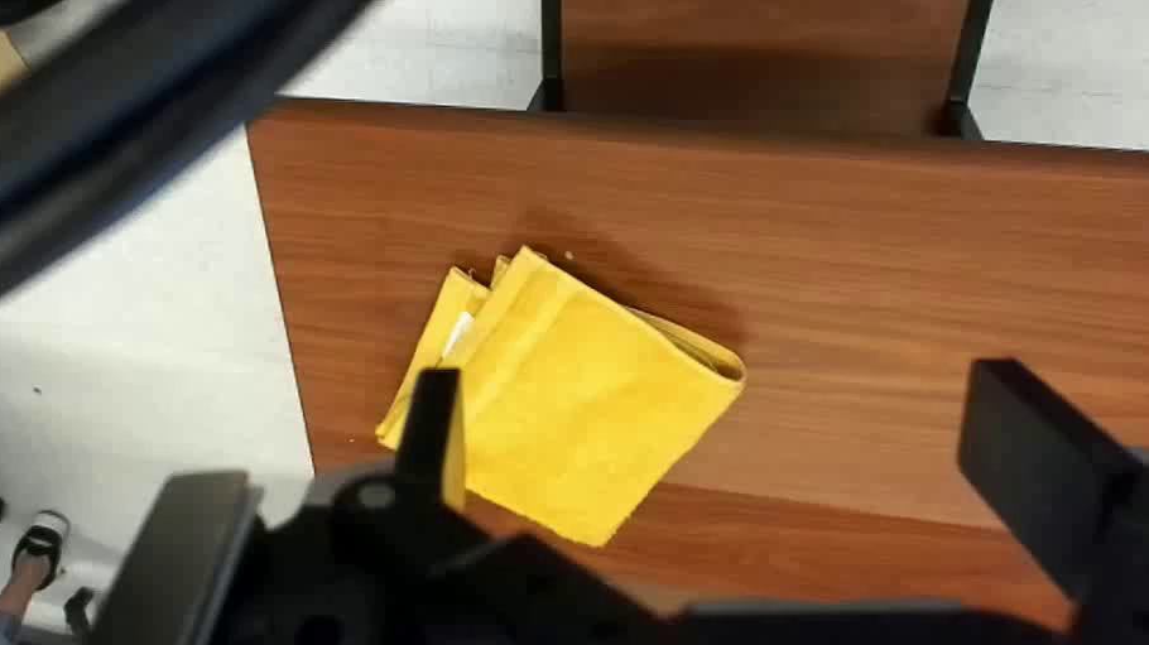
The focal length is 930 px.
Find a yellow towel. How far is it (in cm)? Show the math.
Location: (599, 388)
Opposite edges: (423, 331), (677, 458)
Size in the image = √((677 − 423)² + (458 − 331)²) = 284 px
True size ≈ 17.5 cm
Distance = focal length × true size ÷ size in the image = 930 × 17.5 ÷ 284 = 57.3 cm
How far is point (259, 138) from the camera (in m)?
0.54
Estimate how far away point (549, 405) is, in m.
0.57
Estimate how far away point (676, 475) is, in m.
0.61
